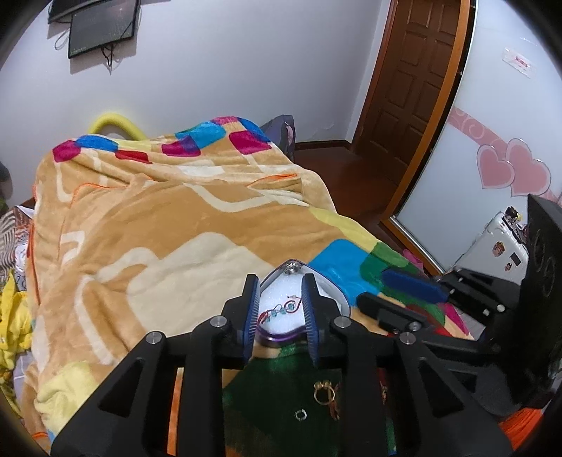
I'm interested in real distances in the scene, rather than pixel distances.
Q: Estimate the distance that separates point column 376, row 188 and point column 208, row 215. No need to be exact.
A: From point column 376, row 188 to point column 208, row 215 it is 163 cm.
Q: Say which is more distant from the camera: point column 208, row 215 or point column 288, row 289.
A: Of the two, point column 208, row 215 and point column 288, row 289, the farther is point column 208, row 215.
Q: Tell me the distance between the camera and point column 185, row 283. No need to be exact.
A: The z-distance from the camera to point column 185, row 283 is 23 cm.
